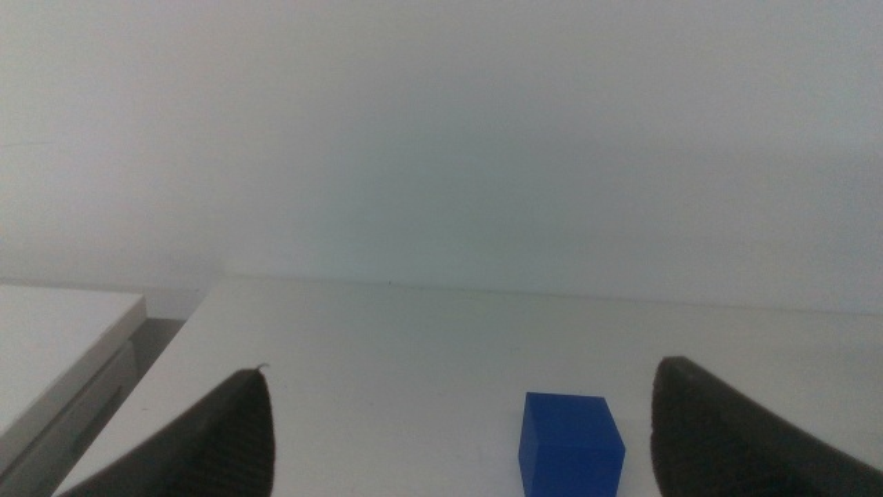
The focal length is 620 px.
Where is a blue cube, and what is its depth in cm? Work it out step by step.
Location: (571, 450)
Opposite edges: (520, 444), (622, 444)
Size in pixels = 622 - 520 = 102 px
Real size ~ 6.3 cm
Depth = focal length * real size / size in pixels = 620 * 6.3 / 102 = 38.3 cm
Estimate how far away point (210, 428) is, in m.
0.093
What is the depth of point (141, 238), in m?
0.638
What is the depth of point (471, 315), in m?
0.603
